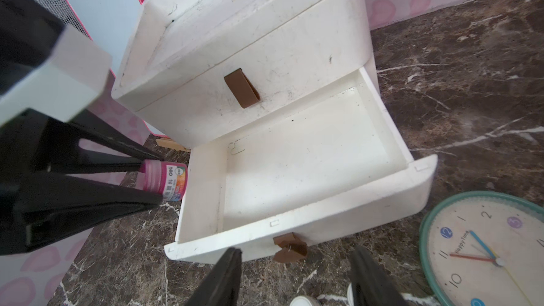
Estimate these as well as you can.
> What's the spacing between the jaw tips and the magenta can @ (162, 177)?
14.1 centimetres
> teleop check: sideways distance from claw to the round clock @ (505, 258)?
right: 19.5 centimetres
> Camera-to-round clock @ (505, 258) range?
18.8 centimetres
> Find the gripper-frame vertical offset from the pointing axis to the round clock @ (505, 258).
down: 8.5 centimetres
